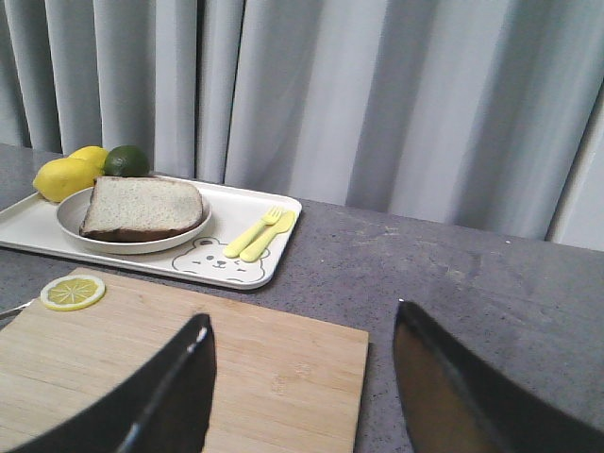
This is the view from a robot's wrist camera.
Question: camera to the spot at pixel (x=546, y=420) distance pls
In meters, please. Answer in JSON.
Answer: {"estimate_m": 0.065}

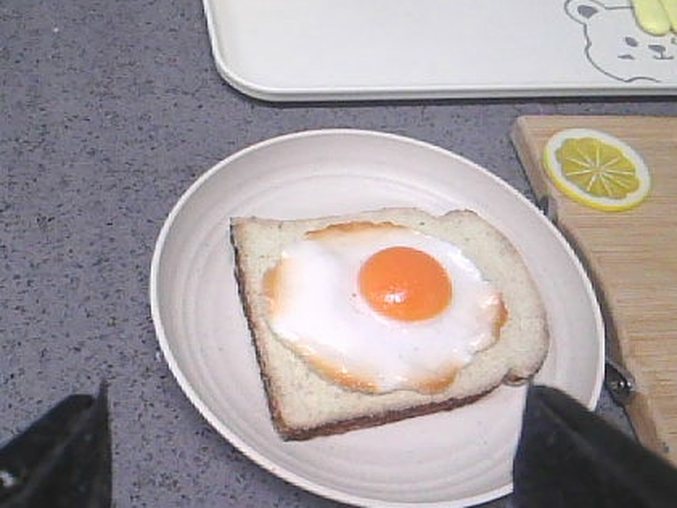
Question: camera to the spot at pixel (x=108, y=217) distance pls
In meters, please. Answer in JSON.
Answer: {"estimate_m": 0.372}

